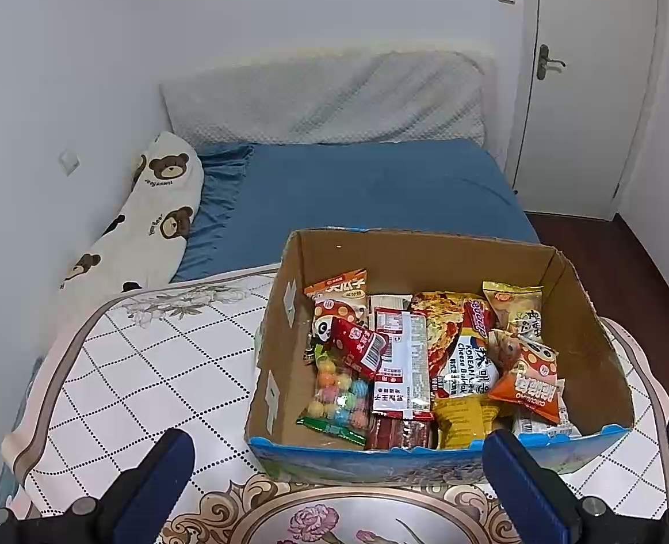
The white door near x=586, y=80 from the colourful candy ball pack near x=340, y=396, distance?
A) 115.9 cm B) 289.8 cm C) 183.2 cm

C

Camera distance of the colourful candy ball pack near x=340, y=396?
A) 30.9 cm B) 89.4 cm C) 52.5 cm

A

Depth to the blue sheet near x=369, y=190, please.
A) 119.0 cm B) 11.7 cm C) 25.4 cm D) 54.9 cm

A

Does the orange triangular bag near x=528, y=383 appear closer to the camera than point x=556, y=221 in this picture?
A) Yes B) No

A

